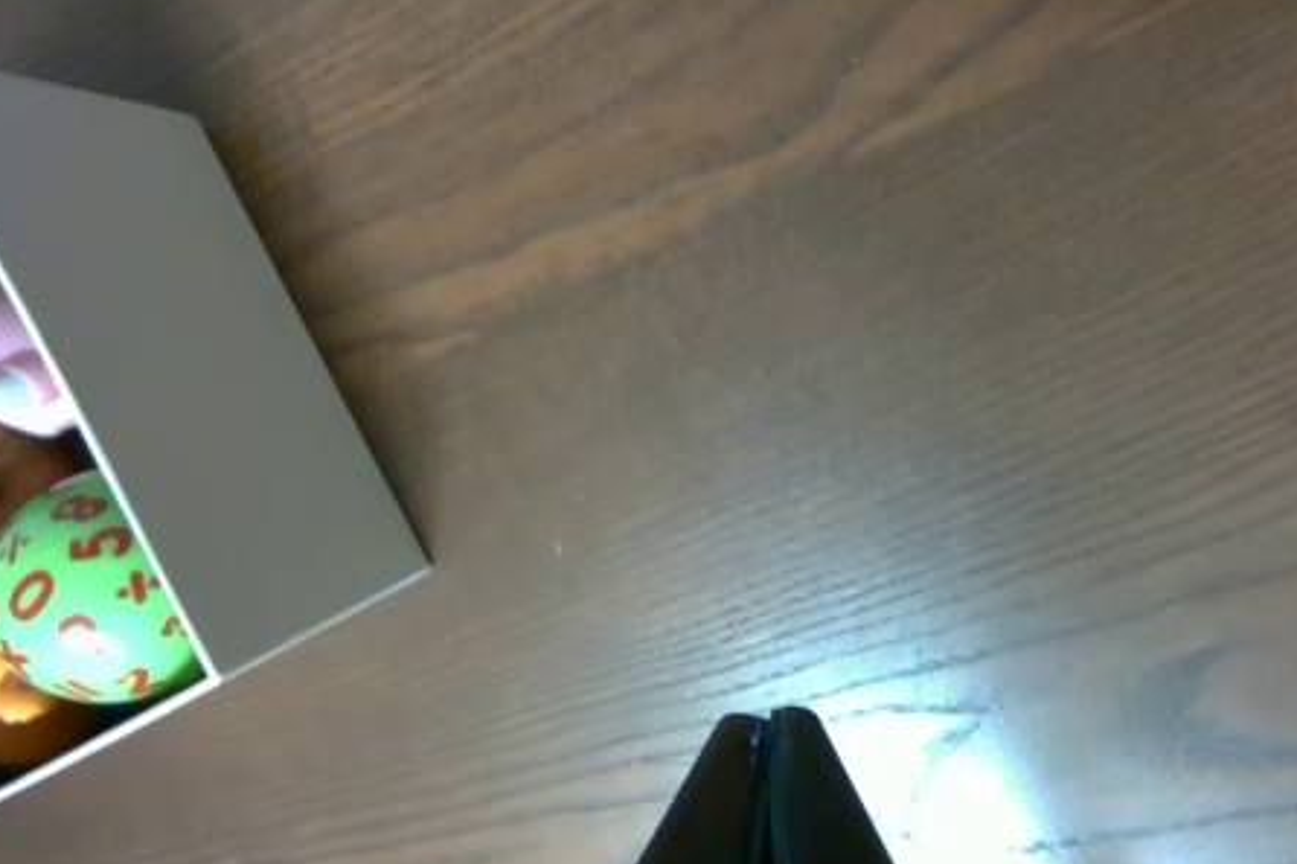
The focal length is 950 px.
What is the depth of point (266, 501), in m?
0.28
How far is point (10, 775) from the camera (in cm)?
31.9
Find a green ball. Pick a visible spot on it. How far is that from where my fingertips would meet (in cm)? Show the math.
Where the fingertips would meet: pixel (759, 784), depth ≈ 9.5 cm
Green ball: pixel (82, 626), depth ≈ 26.2 cm
Forward = object depth - fingertip depth = 26.2 - 9.5 = 16.7 cm
Right of the fingertips ≈ -19.0 cm
Down from the fingertips ≈ 1.8 cm
Distance = √(forward² + right² + down²) = √(16.7² + (-19.0)² + 1.8²) = 25.4 cm
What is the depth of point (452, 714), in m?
0.35
